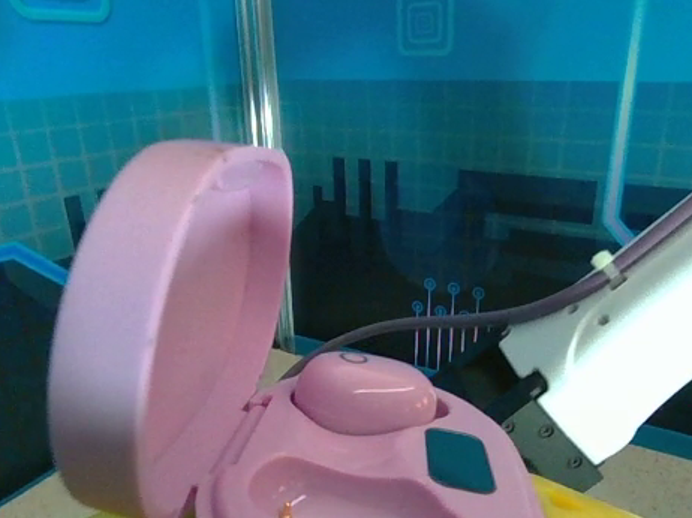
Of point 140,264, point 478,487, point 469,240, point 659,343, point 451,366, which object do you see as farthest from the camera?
point 469,240

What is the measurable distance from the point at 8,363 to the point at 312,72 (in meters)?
0.53

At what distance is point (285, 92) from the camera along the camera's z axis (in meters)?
0.87

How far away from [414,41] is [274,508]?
2.467 feet

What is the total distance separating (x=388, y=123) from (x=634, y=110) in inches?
12.01

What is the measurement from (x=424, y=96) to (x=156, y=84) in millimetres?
339

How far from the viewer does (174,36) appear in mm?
762

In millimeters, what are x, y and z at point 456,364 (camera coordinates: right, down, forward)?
(56, 54, 292)

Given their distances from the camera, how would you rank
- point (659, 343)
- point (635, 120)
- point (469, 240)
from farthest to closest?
point (469, 240) → point (635, 120) → point (659, 343)

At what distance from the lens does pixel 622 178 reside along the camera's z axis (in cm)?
65.9

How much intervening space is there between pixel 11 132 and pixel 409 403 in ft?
2.13

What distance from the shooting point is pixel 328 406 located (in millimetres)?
78

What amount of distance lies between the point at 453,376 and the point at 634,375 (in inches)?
3.32

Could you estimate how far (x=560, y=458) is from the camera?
0.24m

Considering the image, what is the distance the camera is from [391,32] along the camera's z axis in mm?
759

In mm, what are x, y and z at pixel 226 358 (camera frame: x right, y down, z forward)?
(-17, 15, 85)

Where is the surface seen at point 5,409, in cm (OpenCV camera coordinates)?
(-37.2, 16.5, 63.4)

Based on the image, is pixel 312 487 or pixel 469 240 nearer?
pixel 312 487

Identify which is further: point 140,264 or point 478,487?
point 478,487

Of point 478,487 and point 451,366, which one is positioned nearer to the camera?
point 478,487

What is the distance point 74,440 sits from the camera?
1.85 inches

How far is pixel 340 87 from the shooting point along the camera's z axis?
82.1 centimetres

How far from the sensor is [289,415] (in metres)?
0.08
